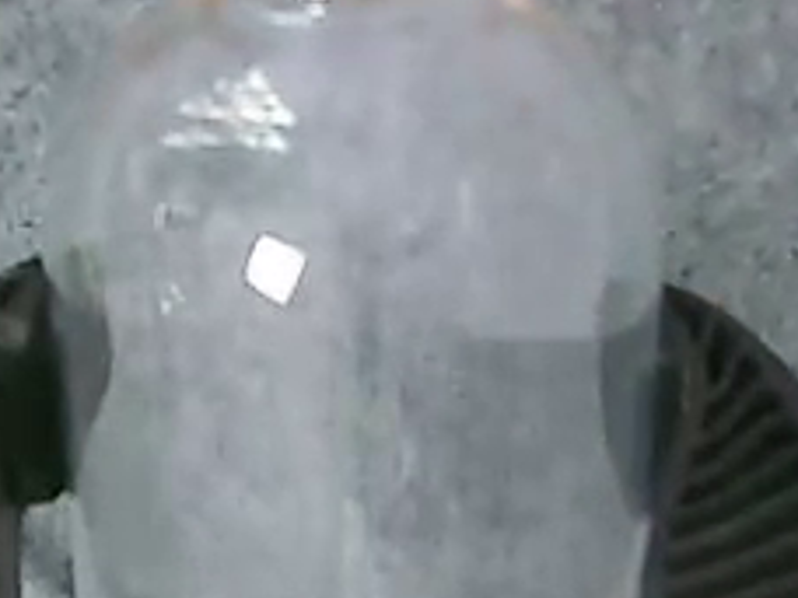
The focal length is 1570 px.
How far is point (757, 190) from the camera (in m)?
0.219
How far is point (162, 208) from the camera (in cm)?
11.7
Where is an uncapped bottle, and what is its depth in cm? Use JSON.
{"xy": [348, 239], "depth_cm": 11.5}
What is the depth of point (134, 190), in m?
0.118
